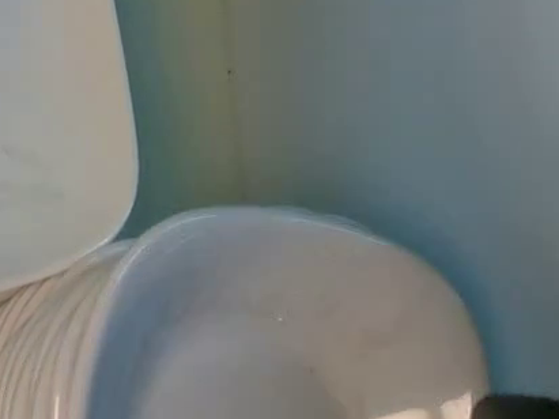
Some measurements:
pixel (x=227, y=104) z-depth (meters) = 0.464
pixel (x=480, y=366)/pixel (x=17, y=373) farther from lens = pixel (x=480, y=366)
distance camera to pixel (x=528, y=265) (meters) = 0.373
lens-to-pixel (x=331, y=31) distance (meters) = 0.431
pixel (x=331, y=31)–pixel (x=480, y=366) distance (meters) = 0.136
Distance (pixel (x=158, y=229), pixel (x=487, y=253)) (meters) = 0.122
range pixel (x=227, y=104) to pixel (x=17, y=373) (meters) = 0.185
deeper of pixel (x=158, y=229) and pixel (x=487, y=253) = pixel (x=487, y=253)
